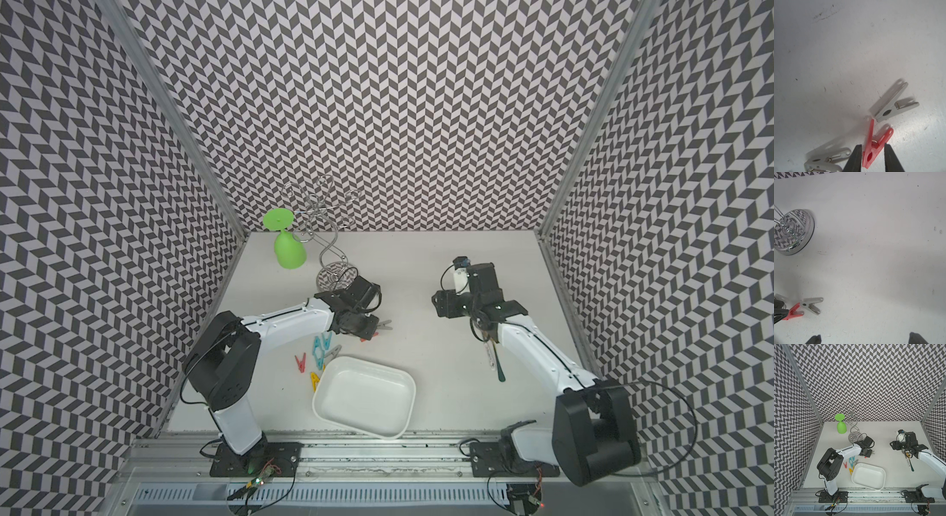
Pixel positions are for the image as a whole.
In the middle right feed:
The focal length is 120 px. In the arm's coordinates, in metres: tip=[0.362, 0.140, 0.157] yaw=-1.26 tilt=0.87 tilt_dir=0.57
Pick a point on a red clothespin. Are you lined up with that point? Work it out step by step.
Red clothespin: at (793, 312)
Spot straight below the gripper: (879, 327)
Offset right in the picture ≈ -0.198 m
Offset up in the picture ≈ 0.024 m
Picture right, in the arm's axes = (cos(yaw), sin(yaw)) = (cos(-1.26), sin(-1.26)) = (0.306, -0.952)
Picture up, in the arm's axes = (-sin(yaw), cos(yaw)) = (0.952, 0.306)
Move = offset right * picture right + offset up * picture up = -0.198 * (0.306, -0.952) + 0.024 * (0.952, 0.306) = (-0.038, 0.196) m
Target = tip + move = (0.362, 0.140) + (-0.038, 0.196) = (0.324, 0.336) m
Length of the move = sqrt((-0.038)^2 + 0.196^2) = 0.200 m
Lined up (within 0.02 m)? 0.200 >= 0.02, so no
